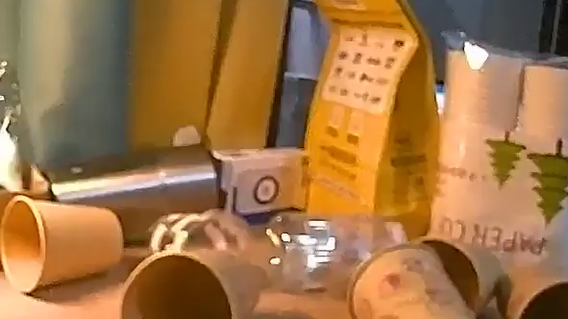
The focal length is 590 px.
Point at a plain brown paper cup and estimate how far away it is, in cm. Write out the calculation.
Pixel: (49, 245)
Edge pixels: (61, 204), (61, 282)
Size in pixels = 282 - 204 = 78 px
Real size ≈ 5.7 cm
Distance from the camera = focal length · real size / size in pixels = 590 · 5.7 / 78 = 43.1 cm
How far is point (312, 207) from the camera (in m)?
0.671
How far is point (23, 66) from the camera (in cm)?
48.8
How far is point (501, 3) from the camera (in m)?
1.383
